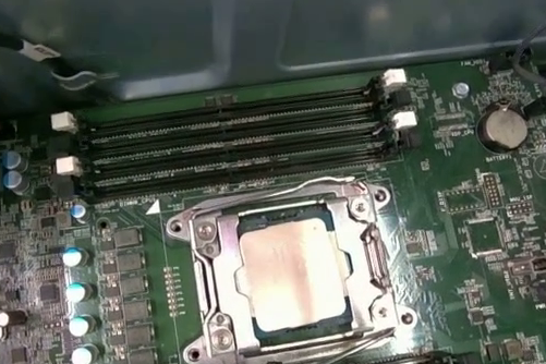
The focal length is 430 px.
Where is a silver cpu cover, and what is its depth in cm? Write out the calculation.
Location: (278, 277)
Opposite edges: (197, 285), (386, 259)
Span in pixels = sqrt((386 - 197)^2 + (285 - 259)^2) = 191 px
Physical span ≈ 8.3 cm
Depth = focal length * physical span / span in pixels = 430 * 8.3 / 191 = 18.7 cm
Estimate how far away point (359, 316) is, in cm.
18.3
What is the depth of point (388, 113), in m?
0.197
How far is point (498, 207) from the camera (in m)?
0.202
